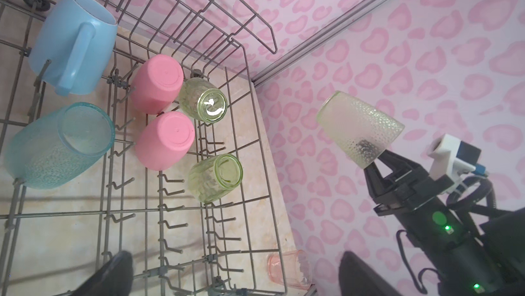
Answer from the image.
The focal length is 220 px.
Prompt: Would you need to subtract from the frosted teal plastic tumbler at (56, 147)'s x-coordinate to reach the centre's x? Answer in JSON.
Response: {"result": "no"}

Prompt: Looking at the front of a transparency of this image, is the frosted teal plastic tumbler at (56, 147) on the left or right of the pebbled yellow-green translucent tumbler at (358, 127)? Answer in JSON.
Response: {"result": "left"}

